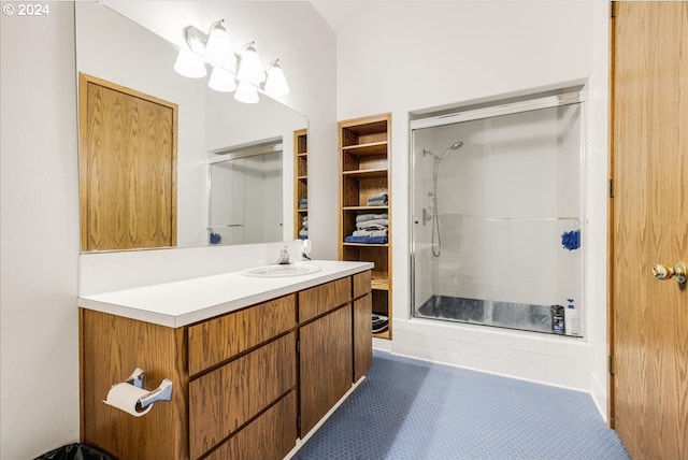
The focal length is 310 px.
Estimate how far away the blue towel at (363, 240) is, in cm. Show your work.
Edges: (344, 239), (387, 240)
Real size ≈ 37.9 cm
Size in the image = sqrt((387 - 344)^2 + (240 - 239)^2) = 43 px
Distance from the camera = focal length * real size / size in the image = 310 * 37.9 / 43 = 273.2 cm
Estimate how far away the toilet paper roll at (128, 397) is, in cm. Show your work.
Edges: (109, 389), (152, 407)
Real size ≈ 13.2 cm
Size in the image = sqrt((152 - 109)^2 + (407 - 389)^2) = 47 px
Distance from the camera = focal length * real size / size in the image = 310 * 13.2 / 47 = 87.1 cm
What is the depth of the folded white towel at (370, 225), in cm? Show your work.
Edges: (355, 225), (388, 224)
Real size ≈ 29.5 cm
Size in the image = sqrt((388 - 355)^2 + (225 - 224)^2) = 33 px
Distance from the camera = focal length * real size / size in the image = 310 * 29.5 / 33 = 277.1 cm
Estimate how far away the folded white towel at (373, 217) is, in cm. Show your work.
Edges: (355, 219), (388, 215)
Real size ≈ 30.0 cm
Size in the image = sqrt((388 - 355)^2 + (219 - 215)^2) = 33 px
Distance from the camera = focal length * real size / size in the image = 310 * 30.0 / 33 = 281.8 cm
